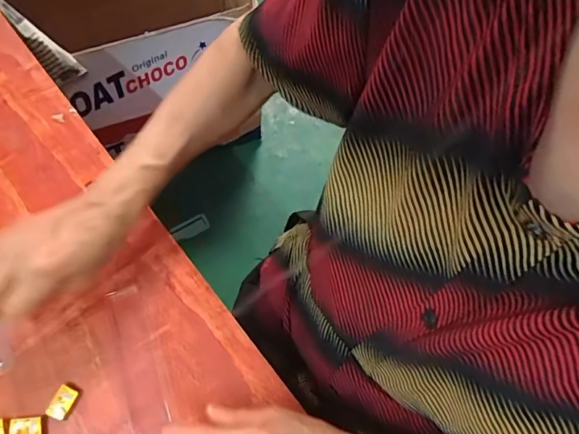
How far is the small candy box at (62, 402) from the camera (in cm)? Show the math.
Opposite edges: (73, 386), (53, 419)
Real size ≈ 3.3 cm
Size in pixels = √((73 - 53)² + (419 - 386)²) = 39 px
Focal length ≈ 430 px
Depth = focal length × real size / size in pixels = 430 × 3.3 / 39 = 36.4 cm
